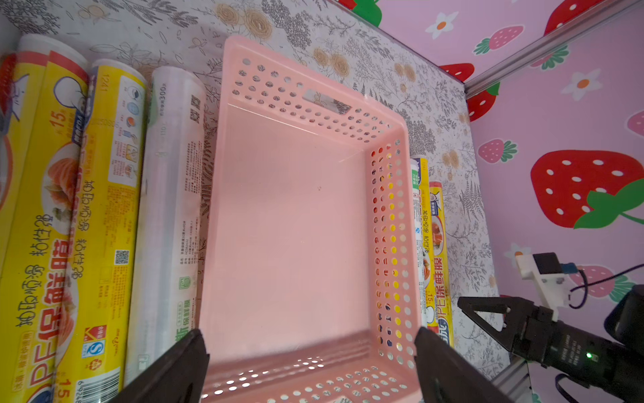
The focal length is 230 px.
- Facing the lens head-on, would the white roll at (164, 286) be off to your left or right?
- Right
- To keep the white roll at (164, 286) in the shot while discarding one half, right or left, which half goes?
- Right
